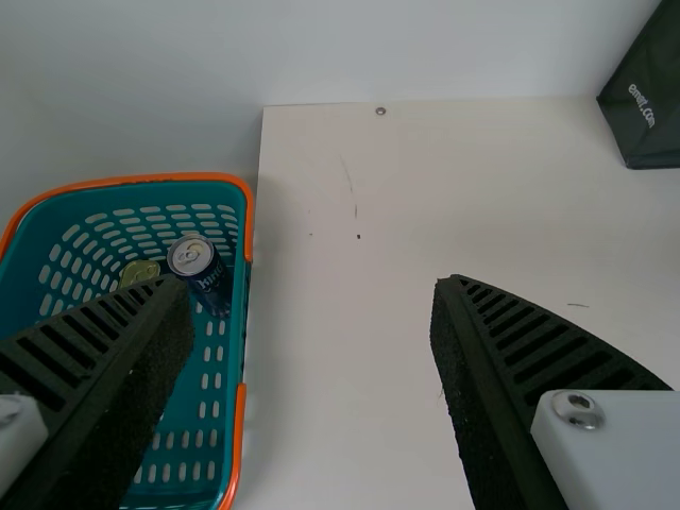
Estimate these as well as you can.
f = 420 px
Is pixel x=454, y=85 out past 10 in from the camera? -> yes
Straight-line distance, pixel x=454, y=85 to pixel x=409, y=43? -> Roughly 99 mm.
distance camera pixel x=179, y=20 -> Maybe 490 mm.
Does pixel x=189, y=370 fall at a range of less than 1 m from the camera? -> yes
